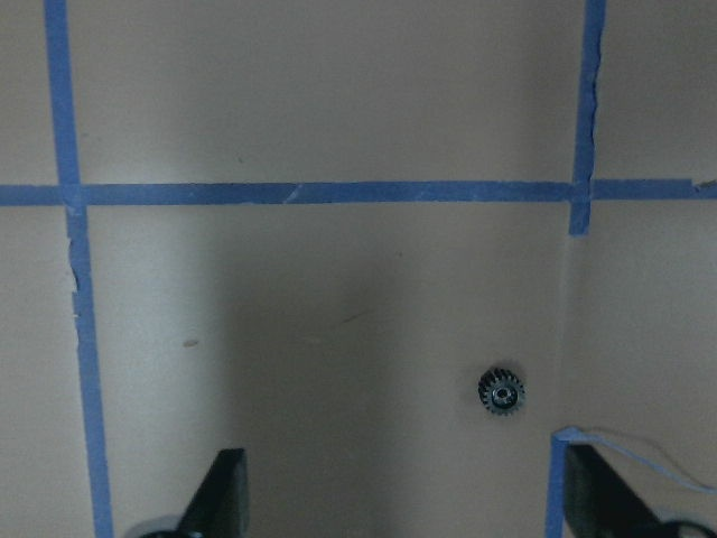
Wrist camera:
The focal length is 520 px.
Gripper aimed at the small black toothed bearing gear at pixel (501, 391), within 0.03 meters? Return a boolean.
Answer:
False
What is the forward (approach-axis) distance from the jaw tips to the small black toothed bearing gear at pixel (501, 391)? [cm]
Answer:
10.6 centimeters.
